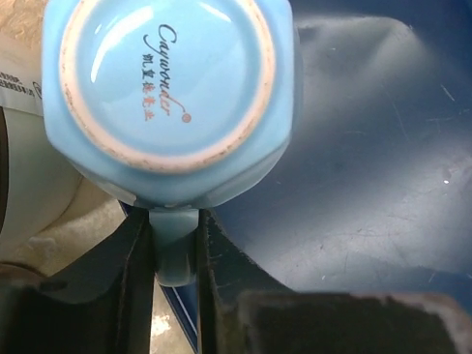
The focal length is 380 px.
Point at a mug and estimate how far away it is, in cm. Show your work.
Location: (170, 74)
Opposite edges: (80, 170), (290, 7)
Span in the image = sqrt((290 - 80)^2 + (170 - 7)^2) = 266 px
Real span ≈ 6.1 cm
Distance = focal length * real span / span in the image = 380 * 6.1 / 266 = 8.7 cm
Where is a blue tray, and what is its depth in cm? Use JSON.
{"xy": [381, 197], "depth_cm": 19.2}
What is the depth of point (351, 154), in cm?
19.2
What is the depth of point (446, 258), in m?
0.193
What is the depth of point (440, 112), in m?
0.191
